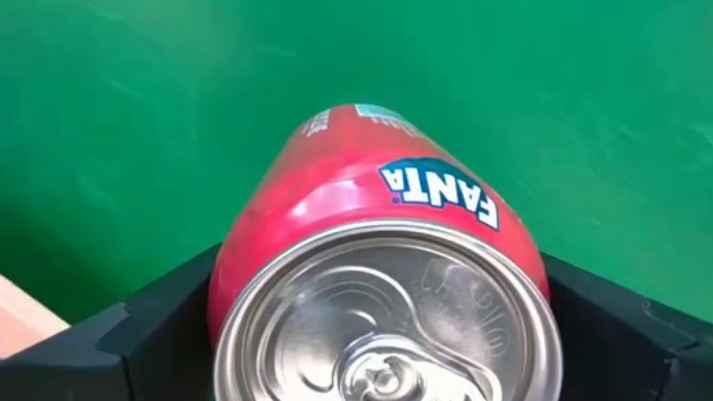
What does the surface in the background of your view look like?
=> It is a plain, mostly smooth green surface.
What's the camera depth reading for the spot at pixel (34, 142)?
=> 18.9 centimetres.
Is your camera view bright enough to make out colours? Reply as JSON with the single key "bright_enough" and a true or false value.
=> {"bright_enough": true}
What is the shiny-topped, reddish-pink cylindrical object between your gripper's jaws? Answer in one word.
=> Can
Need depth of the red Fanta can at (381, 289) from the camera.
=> 7.1 centimetres.
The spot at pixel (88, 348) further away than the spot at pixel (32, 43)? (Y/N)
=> N.
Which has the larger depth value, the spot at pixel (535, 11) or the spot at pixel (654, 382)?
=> The spot at pixel (535, 11).
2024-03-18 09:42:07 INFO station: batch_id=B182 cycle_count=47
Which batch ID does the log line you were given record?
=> The log line records batch ID B182.
